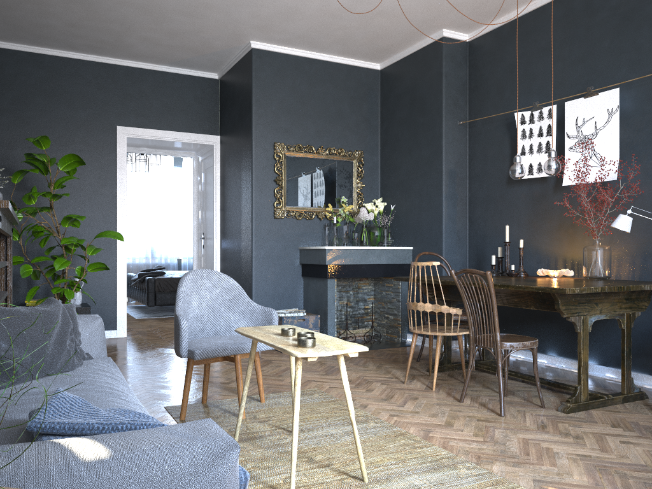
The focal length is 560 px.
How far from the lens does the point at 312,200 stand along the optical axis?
5.89 meters

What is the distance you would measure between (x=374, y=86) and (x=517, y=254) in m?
2.57

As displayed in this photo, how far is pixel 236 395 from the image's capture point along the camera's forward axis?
3.61m

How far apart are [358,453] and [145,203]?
9.26 m

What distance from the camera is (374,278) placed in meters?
6.19

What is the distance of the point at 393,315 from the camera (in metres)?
5.86

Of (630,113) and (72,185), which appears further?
(72,185)

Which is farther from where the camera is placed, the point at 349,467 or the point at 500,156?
the point at 500,156

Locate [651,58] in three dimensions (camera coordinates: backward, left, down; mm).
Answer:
(-3829, -2205, -1324)

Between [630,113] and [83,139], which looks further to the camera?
[83,139]

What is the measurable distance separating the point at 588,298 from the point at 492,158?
219 centimetres

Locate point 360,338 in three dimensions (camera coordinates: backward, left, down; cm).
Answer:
(-575, -35, 87)

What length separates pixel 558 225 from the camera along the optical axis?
4.51 metres

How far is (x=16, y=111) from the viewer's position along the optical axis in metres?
5.67

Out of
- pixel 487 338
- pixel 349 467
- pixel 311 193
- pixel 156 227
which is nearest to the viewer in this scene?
pixel 349 467

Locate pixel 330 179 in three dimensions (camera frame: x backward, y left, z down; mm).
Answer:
(-5984, -51, -781)

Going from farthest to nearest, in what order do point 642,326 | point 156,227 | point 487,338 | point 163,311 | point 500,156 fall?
point 156,227
point 163,311
point 500,156
point 642,326
point 487,338

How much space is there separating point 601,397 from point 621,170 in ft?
5.44

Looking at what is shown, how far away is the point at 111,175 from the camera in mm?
6078

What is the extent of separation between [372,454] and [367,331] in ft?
10.7

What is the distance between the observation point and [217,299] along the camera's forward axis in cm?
344

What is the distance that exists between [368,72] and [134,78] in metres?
2.56

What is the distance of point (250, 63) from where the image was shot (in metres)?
5.65
